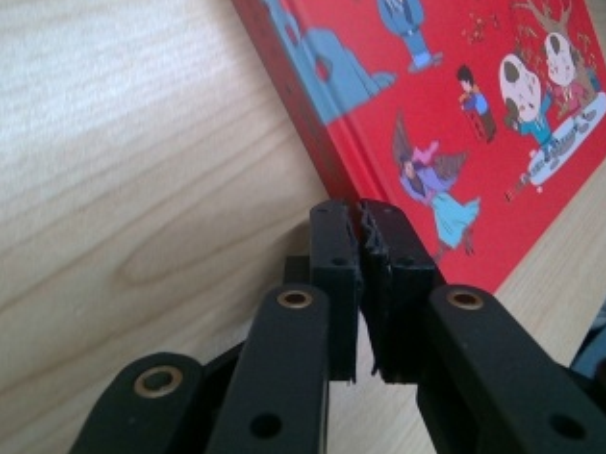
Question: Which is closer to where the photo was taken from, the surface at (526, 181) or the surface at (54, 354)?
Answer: That would be the surface at (54, 354).

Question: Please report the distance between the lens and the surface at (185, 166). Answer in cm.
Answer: I'd say 9.2 cm.

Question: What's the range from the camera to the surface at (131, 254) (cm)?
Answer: Maybe 8.4 cm.

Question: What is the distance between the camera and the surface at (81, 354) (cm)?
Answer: Roughly 7.8 cm from the viewpoint.

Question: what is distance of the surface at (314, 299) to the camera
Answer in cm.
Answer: It's 6.7 cm away.

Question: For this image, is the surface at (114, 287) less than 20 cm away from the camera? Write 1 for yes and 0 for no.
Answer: 1

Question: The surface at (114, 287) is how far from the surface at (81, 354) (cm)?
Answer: roughly 1.3 cm

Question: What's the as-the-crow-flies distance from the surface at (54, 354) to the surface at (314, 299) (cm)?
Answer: 4.9 cm

